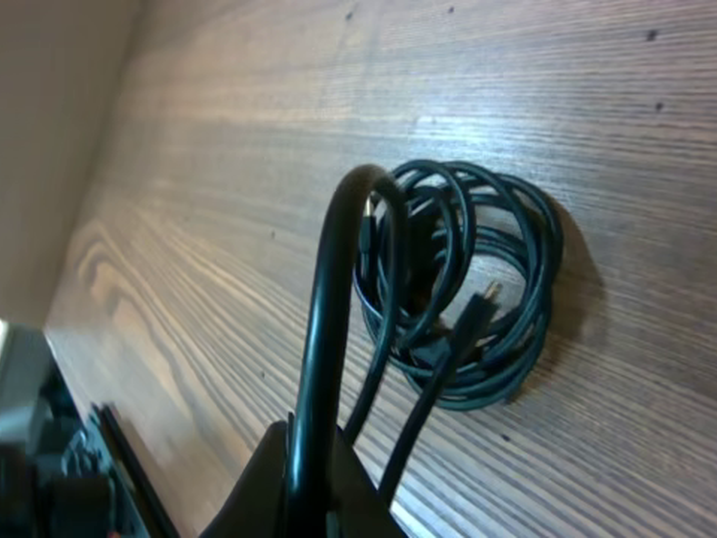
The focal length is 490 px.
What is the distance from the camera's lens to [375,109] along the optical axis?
12.96 inches

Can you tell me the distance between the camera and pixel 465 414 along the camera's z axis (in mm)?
241

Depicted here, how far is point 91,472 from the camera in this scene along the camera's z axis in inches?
17.83

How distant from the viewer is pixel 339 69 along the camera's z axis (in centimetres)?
36.7

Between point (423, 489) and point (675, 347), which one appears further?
point (423, 489)

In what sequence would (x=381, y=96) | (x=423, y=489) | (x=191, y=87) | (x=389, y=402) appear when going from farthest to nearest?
(x=191, y=87), (x=381, y=96), (x=389, y=402), (x=423, y=489)

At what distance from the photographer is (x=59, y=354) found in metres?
0.741

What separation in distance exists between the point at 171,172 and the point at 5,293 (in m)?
0.488

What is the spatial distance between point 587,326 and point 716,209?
0.202 feet

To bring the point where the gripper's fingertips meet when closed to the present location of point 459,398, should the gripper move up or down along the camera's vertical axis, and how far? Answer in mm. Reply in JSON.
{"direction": "down", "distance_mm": 25}

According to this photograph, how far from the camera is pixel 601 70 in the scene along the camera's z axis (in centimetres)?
23.0

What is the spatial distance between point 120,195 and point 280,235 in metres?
0.423

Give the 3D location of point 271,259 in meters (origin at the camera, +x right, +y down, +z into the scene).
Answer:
(-0.069, -0.008, 0.377)

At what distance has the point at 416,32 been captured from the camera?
317 mm

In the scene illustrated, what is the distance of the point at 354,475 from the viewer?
0.070 m

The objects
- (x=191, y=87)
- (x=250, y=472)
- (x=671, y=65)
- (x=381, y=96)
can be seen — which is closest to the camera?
(x=250, y=472)

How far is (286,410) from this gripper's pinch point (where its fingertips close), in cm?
24.7

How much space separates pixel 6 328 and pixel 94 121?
1.336 metres

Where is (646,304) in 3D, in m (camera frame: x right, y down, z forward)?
(0.111, 0.014, 0.199)

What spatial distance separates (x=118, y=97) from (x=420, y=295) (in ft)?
2.461

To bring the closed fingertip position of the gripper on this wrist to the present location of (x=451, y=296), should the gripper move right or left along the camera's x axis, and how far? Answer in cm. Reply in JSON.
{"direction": "right", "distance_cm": 5.0}

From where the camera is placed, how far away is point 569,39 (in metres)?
0.244

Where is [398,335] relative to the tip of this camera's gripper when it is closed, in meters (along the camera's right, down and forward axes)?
(0.029, -0.002, 0.148)

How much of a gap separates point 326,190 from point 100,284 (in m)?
0.469

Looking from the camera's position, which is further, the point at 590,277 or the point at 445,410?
the point at 445,410

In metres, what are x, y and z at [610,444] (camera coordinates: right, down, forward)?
(0.097, 0.068, 0.197)
